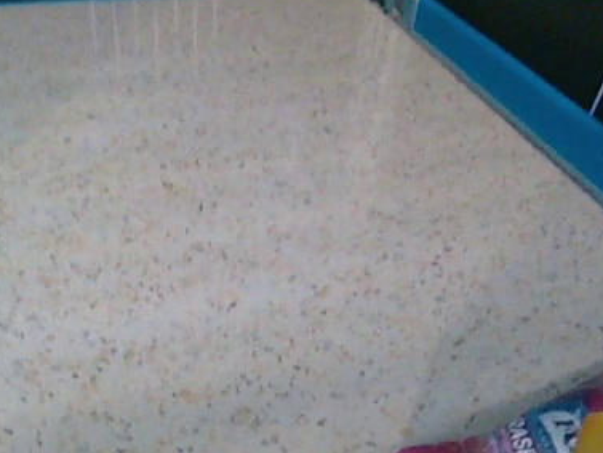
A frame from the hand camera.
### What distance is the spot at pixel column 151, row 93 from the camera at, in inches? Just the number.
15

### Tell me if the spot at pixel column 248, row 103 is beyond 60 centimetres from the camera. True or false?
false

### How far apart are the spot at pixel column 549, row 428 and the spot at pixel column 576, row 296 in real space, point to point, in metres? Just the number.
0.11

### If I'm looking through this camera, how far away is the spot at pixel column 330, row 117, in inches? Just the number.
15

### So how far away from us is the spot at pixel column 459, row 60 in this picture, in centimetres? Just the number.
54

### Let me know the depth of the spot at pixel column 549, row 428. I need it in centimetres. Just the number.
19

